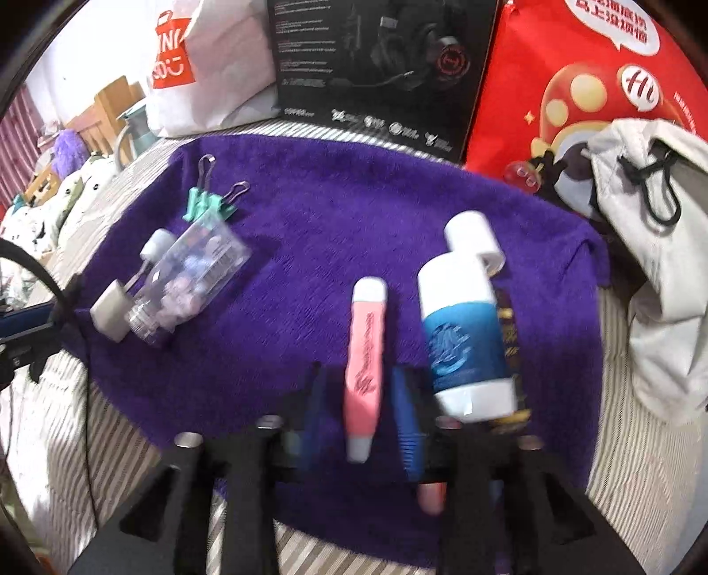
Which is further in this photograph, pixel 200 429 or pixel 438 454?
pixel 200 429

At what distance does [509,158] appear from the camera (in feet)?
0.560

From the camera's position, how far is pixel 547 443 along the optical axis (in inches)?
4.07

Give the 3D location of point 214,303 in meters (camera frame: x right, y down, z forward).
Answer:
(-0.086, 0.002, 0.146)

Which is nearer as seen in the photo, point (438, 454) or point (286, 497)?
point (438, 454)

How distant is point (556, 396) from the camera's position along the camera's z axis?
11.5 cm

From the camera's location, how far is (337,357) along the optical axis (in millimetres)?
132

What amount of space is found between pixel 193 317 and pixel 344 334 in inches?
3.53

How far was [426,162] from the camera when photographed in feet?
0.526

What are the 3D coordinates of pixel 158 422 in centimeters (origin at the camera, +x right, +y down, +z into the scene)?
(-11.4, 6.8, 11.1)

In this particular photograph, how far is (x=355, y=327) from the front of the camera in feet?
0.419

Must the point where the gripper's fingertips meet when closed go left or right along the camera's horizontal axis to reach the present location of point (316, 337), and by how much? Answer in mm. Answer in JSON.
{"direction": "left", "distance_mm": 23}

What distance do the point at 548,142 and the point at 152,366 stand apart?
306 mm

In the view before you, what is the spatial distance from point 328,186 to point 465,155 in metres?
0.131

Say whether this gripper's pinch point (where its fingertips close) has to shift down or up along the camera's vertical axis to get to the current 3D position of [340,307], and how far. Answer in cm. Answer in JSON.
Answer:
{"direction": "up", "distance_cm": 3.3}

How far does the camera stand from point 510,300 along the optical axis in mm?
146

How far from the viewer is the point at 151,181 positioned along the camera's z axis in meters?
0.227

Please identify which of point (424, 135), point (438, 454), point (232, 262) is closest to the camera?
point (438, 454)

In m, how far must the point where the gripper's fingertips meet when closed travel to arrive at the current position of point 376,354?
0.016

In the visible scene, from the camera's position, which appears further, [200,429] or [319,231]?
[319,231]

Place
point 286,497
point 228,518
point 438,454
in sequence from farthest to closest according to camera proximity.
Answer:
point 286,497
point 438,454
point 228,518

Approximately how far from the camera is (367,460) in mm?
109

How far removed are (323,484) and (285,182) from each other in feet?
0.656

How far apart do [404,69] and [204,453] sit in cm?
27.0

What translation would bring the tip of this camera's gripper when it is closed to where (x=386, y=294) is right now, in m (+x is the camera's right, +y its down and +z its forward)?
(0.013, -0.040, 0.020)

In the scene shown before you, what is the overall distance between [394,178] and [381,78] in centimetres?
11.1

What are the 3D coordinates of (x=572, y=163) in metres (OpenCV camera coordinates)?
(0.157, -0.102, 0.136)
